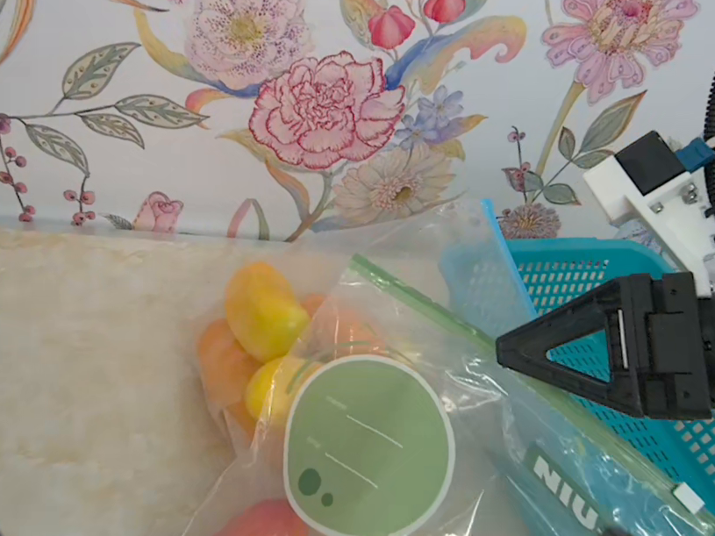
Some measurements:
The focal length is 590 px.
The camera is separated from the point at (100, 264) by 22.8 inches.
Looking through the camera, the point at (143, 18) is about 19.6 inches away.
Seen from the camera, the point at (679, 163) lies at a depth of 12.6 inches.
